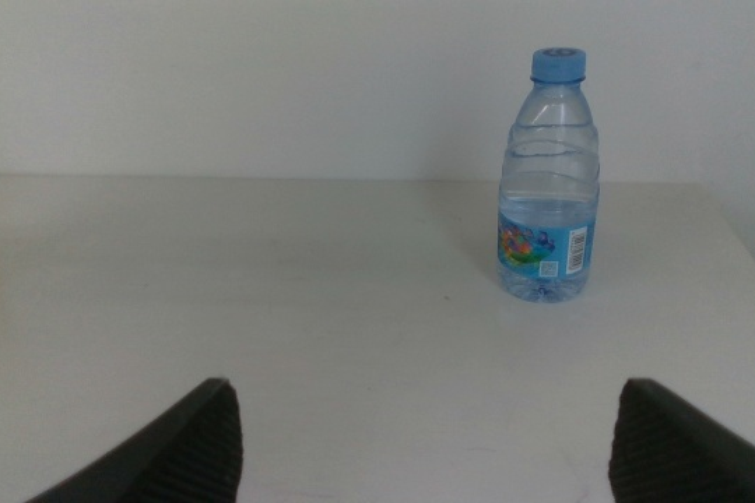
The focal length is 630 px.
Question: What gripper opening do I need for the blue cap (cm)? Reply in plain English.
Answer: Just about 3.1 centimetres.

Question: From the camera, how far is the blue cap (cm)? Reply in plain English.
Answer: Depth: 37.4 centimetres.

